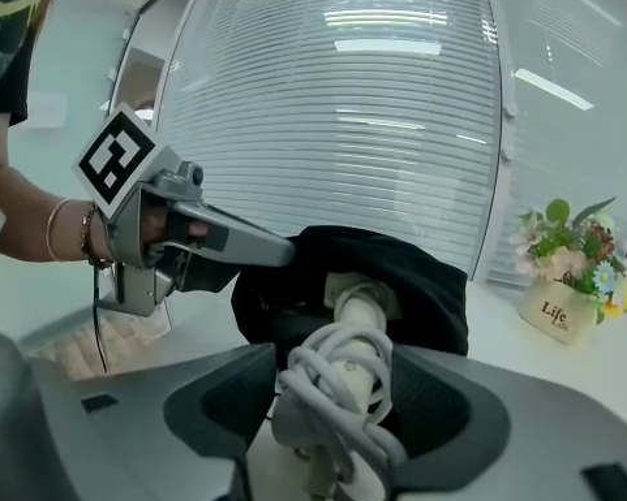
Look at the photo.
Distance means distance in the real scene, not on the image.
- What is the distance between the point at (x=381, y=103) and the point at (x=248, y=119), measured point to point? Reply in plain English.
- The real-world distance between the point at (x=381, y=103) and the point at (x=248, y=119) is approximately 13.6in.
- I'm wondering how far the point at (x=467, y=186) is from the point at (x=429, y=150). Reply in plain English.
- The vector from the point at (x=429, y=150) to the point at (x=467, y=186) has a length of 4.4in.
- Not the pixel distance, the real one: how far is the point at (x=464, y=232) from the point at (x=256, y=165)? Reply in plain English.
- Going straight from the point at (x=464, y=232) to the point at (x=256, y=165) covers 20.9in.
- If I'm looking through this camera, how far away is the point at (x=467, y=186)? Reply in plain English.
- From where the picture was taken, the point at (x=467, y=186) is about 13.1in away.
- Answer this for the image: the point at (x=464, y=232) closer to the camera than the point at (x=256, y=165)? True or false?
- true
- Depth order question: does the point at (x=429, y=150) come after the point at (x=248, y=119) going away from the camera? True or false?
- false
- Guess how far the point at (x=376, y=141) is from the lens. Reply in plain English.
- The camera is separated from the point at (x=376, y=141) by 15.2in.
